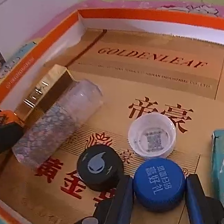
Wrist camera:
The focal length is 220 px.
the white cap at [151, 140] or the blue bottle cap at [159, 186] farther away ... The white cap.
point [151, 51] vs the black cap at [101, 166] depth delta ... 3.2 in.
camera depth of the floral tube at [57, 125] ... 5.9 in.
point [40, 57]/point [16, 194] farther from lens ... Point [40, 57].
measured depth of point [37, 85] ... 7.3 in.
